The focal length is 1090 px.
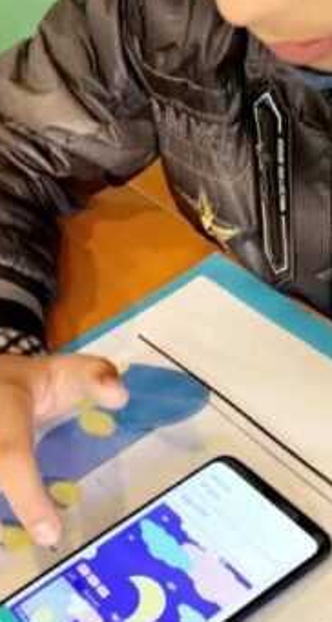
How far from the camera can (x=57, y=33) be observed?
68 cm

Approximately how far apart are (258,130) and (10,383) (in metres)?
0.22

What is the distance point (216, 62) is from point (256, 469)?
0.25m

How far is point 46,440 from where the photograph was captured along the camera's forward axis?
0.51 metres

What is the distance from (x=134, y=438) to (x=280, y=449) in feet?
0.22

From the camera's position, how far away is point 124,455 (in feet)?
1.63

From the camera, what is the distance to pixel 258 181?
2.07ft

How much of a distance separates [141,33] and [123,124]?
2.4 inches

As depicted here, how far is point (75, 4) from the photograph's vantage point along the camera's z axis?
2.24ft

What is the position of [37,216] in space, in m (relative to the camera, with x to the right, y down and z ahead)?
(-0.08, -0.06, 0.64)

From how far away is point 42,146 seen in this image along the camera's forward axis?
2.18 ft

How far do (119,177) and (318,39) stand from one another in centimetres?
25

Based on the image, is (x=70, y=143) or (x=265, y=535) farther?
(x=70, y=143)

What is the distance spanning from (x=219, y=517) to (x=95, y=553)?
5cm

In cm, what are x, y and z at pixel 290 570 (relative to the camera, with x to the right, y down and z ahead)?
(5, 10, 43)

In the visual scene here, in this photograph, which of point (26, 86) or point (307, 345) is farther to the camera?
point (26, 86)

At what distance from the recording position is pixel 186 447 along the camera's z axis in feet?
1.62

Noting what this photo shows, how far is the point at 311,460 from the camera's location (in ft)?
1.56

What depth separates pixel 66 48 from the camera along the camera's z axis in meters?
0.67

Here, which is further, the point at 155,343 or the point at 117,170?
the point at 117,170

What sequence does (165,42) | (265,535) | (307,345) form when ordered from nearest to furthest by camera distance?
1. (265,535)
2. (307,345)
3. (165,42)

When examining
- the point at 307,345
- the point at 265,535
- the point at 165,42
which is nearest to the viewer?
the point at 265,535

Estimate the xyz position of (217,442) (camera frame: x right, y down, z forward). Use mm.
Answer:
(23, 59, 493)
